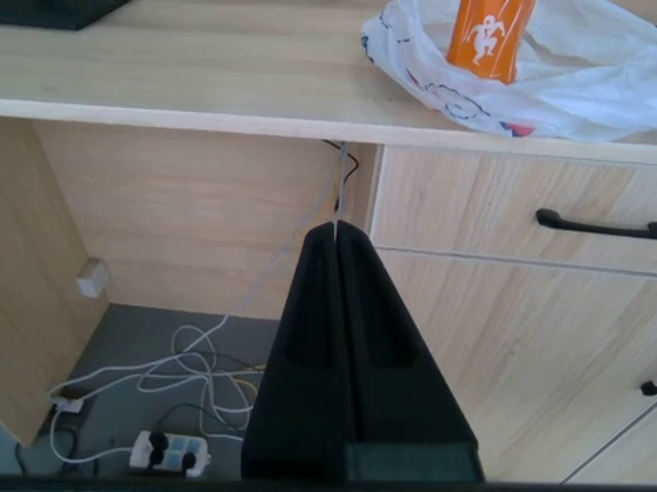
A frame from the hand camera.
Which would the camera see as farther away: the spot at (185,469) or the spot at (207,294)? the spot at (207,294)
Is the spot at (527,390) nearer to the camera than the spot at (43,462), or the other way round? the spot at (527,390)
Can you measure the spot at (251,304) to the spot at (464,347)? approximately 32.9 inches
how far away is the spot at (464,347) from the camera in this shot approximately 24.9 inches
I want the one farther from the camera, the spot at (251,304) or the spot at (398,129). the spot at (251,304)
Please estimate how far the spot at (43,462) lies from the spot at (207,294). approximately 22.7 inches
What is the true 3D distance from the spot at (398,129) to the spot at (185,469)? approximately 38.9 inches
